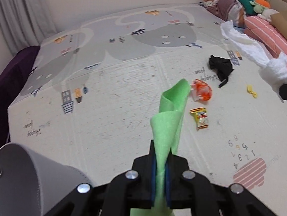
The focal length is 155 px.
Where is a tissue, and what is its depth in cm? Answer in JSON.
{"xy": [246, 46], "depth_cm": 14.5}
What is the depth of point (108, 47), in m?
0.813
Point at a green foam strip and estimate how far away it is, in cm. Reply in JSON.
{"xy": [172, 108], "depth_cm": 12.8}
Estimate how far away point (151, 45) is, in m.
0.805
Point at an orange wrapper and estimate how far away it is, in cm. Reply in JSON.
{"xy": [200, 89], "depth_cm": 57.7}
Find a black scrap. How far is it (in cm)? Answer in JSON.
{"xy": [221, 66], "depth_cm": 63.1}
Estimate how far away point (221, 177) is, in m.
0.438
